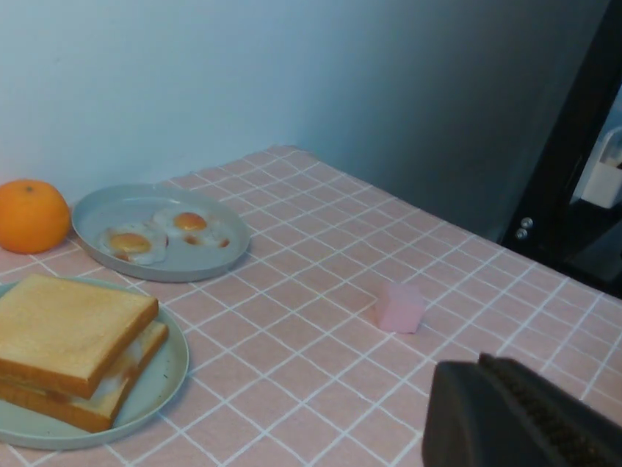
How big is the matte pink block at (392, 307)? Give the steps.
Physical size ~ 4.8 cm
Endpoints: (375, 305), (423, 311)
Apparent size = sqrt((423 - 375)**2 + (311 - 305)**2) = 48 px
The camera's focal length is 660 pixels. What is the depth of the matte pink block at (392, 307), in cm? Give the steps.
Depth = focal length * physical size / apparent size = 660 * 4.8 / 48 = 66.0 cm
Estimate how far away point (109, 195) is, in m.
0.761
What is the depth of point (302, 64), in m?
0.924
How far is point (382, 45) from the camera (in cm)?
104.8
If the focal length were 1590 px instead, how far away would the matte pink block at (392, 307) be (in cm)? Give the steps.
Depth = focal length * physical size / apparent size = 1590 * 4.8 / 48 = 159.0 cm
